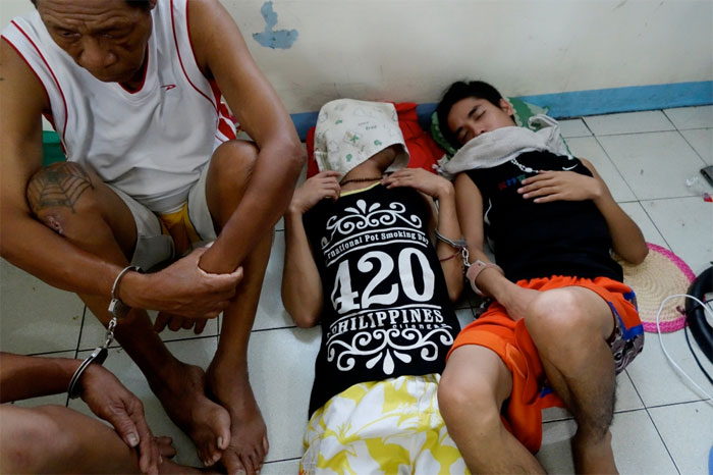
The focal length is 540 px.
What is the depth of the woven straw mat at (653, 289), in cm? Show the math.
Edge pixels: (652, 243), (653, 333)
Real size ~ 26.1 cm
Size in the image = sqrt((653 - 652)**2 + (333 - 243)**2) = 90 px
Depth = focal length * real size / size in the image = 540 * 26.1 / 90 = 156.6 cm
